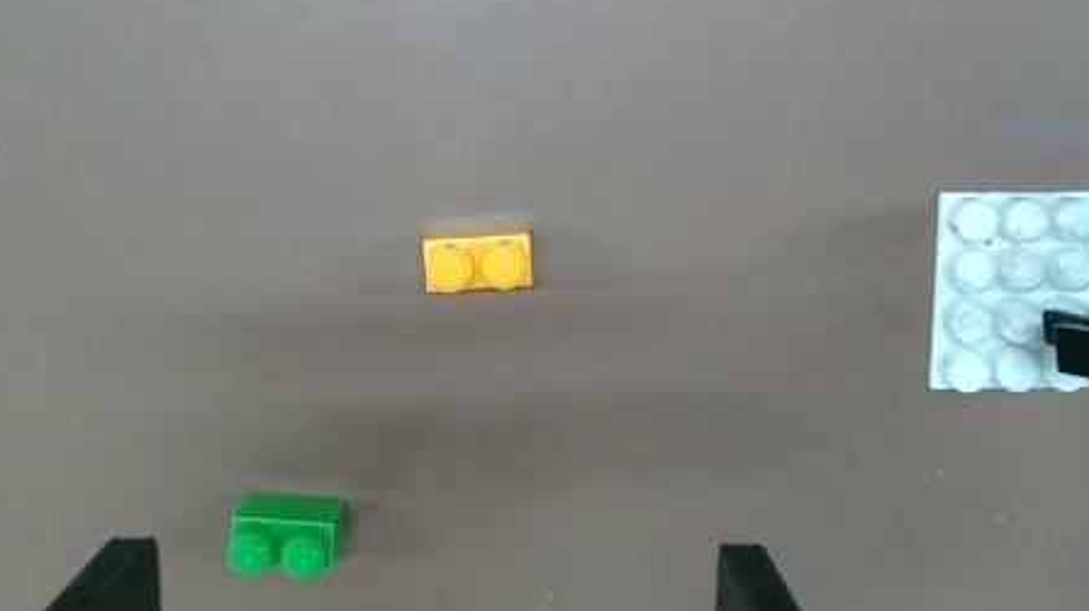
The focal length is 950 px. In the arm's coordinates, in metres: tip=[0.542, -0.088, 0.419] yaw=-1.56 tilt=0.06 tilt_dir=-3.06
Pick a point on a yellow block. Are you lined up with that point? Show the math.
Yellow block: pixel (490, 259)
Where the gripper would land: (483, 207)
Error right in the image ≈ 0.004 m
Error up in the image ≈ -0.023 m
Image right, in the arm's axes = (cos(yaw), sin(yaw)) = (cos(-1.56), sin(-1.56)) = (0.011, -1.000)
Image up, in the arm's axes = (-sin(yaw), cos(yaw)) = (1.000, 0.011)
Move = error right * image right + error up * image up = 0.004 * (0.011, -1.000) + (-0.023) * (1.000, 0.011) = (-0.023, -0.004) m
Goal = tip + move = (0.542, -0.088) + (-0.023, -0.004) = (0.519, -0.092) m
Length of the move = sqrt((-0.023)^2 + (-0.004)^2) = 0.023 m
Lined up (within 0.02 m)? 0.023 >= 0.02, so no
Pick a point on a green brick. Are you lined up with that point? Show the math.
Green brick: pixel (291, 531)
Where the gripper would land: (483, 207)
Error right in the image ≈ -0.119 m
Error up in the image ≈ -0.187 m
Image right, in the arm's axes = (cos(yaw), sin(yaw)) = (cos(-1.56), sin(-1.56)) = (0.011, -1.000)
Image up, in the arm's axes = (-sin(yaw), cos(yaw)) = (1.000, 0.011)
Move = error right * image right + error up * image up = -0.119 * (0.011, -1.000) + (-0.187) * (1.000, 0.011) = (-0.188, 0.117) m
Goal = tip + move = (0.542, -0.088) + (-0.188, 0.117) = (0.354, 0.029) m
Length of the move = sqrt((-0.188)^2 + 0.117^2) = 0.221 m
Lined up (within 0.02 m)? 0.221 >= 0.02, so no
